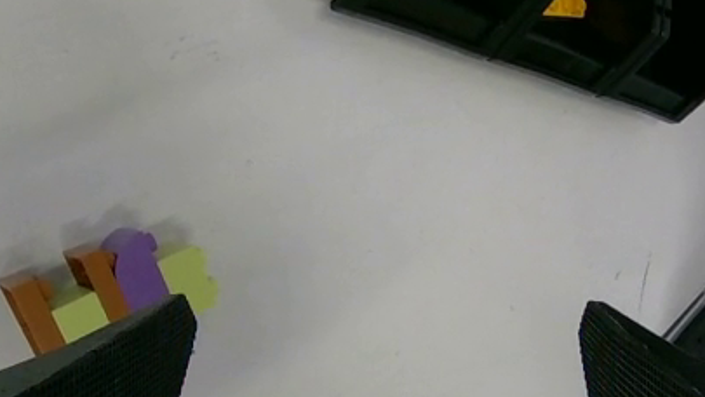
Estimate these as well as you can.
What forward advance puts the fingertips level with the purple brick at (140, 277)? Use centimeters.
9.4 cm
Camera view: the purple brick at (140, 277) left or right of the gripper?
left
